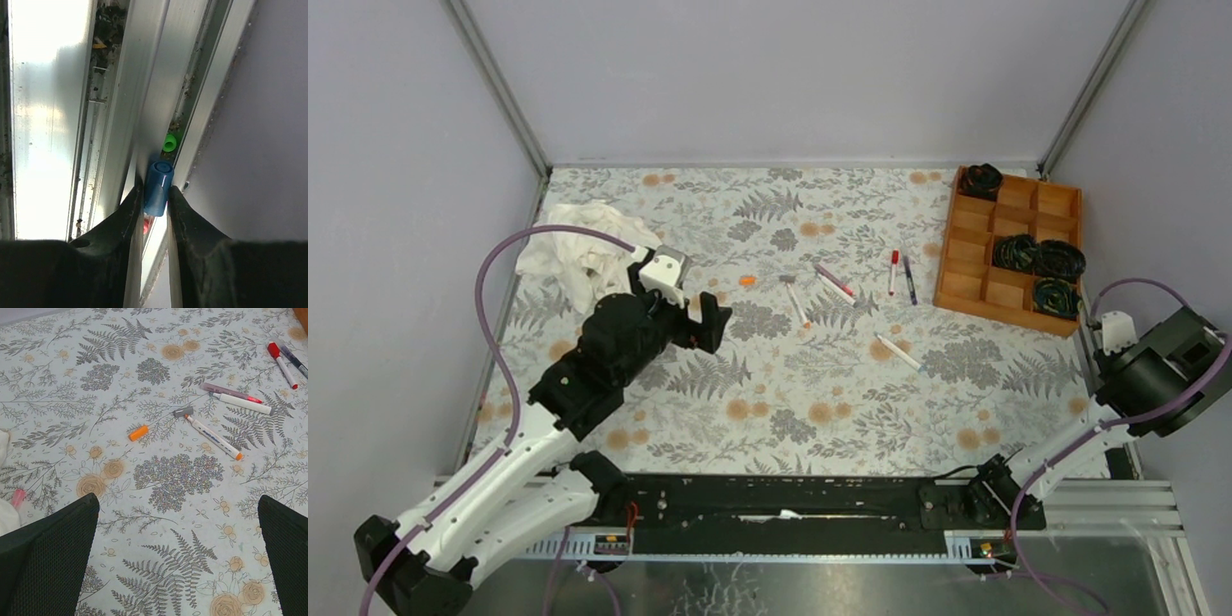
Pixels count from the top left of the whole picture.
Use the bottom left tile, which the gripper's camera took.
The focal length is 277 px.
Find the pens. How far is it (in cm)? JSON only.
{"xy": [244, 404], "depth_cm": 45.7}
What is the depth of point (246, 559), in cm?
35.9
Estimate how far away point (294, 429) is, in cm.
45.3
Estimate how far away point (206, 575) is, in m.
0.347
